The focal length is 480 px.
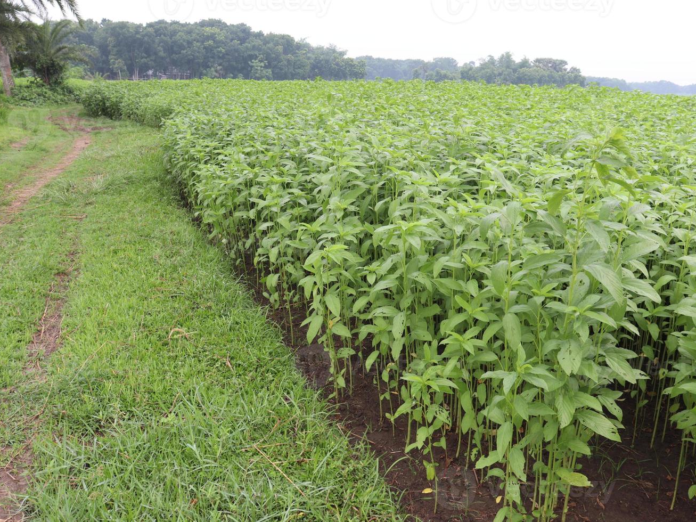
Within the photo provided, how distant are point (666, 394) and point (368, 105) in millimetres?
4606

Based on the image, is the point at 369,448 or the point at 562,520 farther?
the point at 369,448

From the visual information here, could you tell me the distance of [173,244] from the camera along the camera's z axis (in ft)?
15.6

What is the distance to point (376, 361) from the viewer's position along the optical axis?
3.11 metres

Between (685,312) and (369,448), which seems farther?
(369,448)

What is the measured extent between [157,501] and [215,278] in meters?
2.19

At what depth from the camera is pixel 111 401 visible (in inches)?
104

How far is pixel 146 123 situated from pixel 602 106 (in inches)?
461

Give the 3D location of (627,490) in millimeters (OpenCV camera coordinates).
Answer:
(1256, 1032, 2172)

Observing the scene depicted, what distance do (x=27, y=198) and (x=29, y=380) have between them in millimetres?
4757

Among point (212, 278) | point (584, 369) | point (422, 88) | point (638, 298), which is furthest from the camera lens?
point (422, 88)

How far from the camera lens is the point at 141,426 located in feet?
8.24

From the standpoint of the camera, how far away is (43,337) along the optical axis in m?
3.35

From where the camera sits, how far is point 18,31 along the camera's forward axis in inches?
814

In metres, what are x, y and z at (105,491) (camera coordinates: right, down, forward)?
(-1.05, 1.00, 2.10)

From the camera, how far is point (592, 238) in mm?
1788

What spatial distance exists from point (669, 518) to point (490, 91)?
379 inches

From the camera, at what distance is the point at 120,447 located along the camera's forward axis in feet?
7.59

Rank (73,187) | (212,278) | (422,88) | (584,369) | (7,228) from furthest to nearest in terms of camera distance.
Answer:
(422,88) → (73,187) → (7,228) → (212,278) → (584,369)

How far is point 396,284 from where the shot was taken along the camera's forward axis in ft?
7.57

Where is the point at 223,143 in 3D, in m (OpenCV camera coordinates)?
(-1.34, -1.26, 5.19)

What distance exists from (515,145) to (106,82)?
76.5 ft

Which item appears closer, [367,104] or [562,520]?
[562,520]
